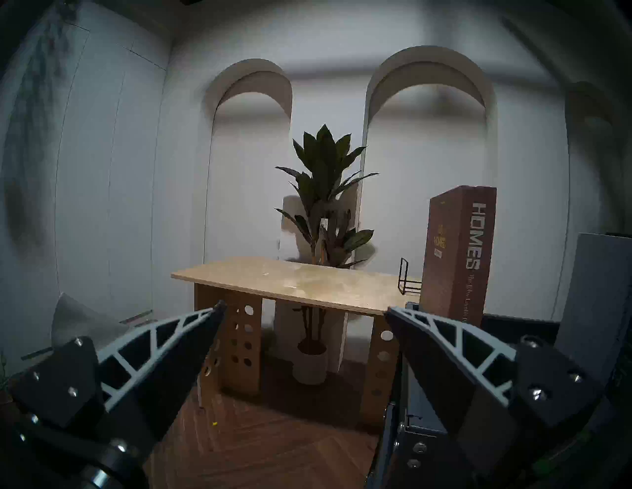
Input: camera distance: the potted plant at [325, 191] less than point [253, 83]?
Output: yes
